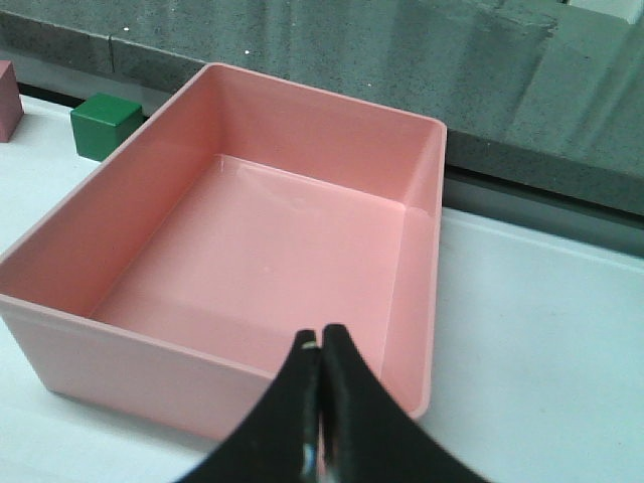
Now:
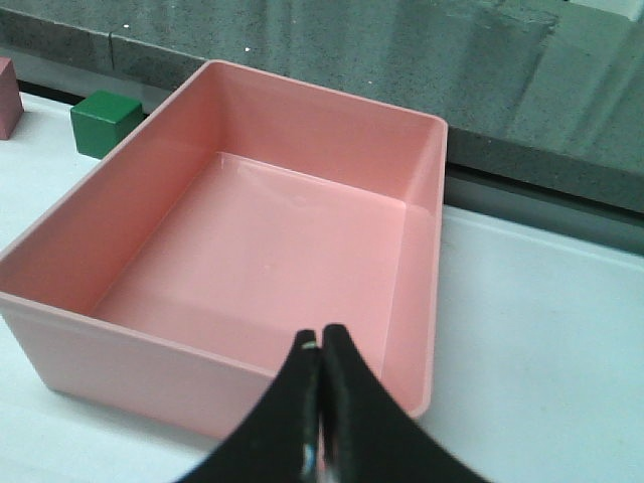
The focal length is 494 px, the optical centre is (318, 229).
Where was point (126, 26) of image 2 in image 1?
[126, 29]
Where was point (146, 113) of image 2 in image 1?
[146, 115]
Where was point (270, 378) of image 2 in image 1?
[269, 380]
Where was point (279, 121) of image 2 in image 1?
[278, 123]
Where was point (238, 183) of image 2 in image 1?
[238, 185]
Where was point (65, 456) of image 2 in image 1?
[65, 458]
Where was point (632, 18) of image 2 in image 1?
[631, 21]
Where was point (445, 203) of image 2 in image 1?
[444, 205]
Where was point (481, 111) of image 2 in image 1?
[480, 113]
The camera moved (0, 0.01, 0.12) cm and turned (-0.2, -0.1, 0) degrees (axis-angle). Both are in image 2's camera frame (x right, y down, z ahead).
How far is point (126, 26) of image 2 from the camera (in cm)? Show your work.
Match in image 1: (126, 29)
Lens distortion: small
With the camera's turn undone = (126, 29) rotated by (0.2, 0.1, 0) degrees = (127, 27)
Disparity in x = 127 − 126 = 1 px, too small to triangulate
Estimated depth ≈ 52.6 cm
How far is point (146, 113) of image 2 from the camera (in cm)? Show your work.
Match in image 1: (146, 115)
Lens distortion: small
With the camera's turn undone = (146, 115) rotated by (0.2, 0.1, 0) degrees = (147, 113)
Disparity in x = 147 − 146 = 1 px, too small to triangulate
Estimated depth ≈ 55.6 cm
